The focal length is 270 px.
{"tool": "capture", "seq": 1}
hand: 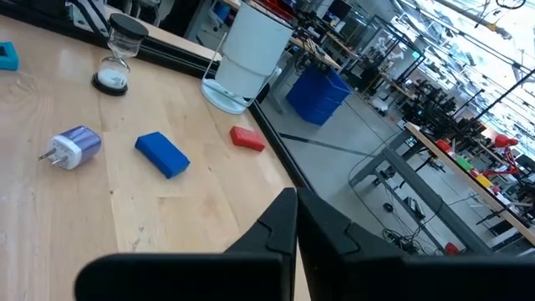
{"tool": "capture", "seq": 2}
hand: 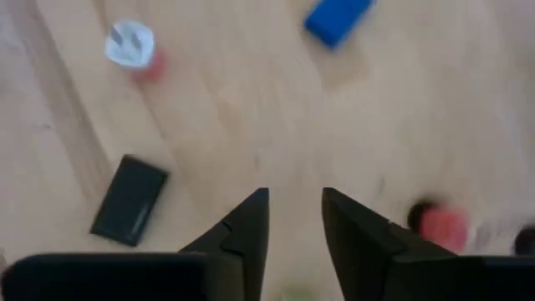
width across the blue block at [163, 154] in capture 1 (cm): 3.6
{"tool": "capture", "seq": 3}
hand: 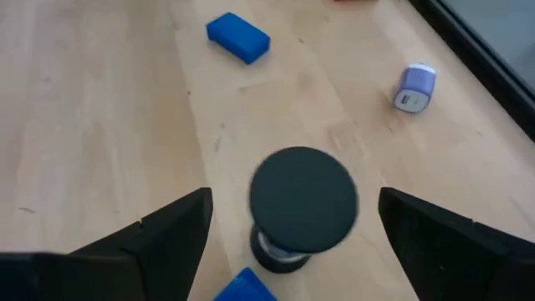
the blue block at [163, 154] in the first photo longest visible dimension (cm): 6.6
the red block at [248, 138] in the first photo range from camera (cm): 48.3
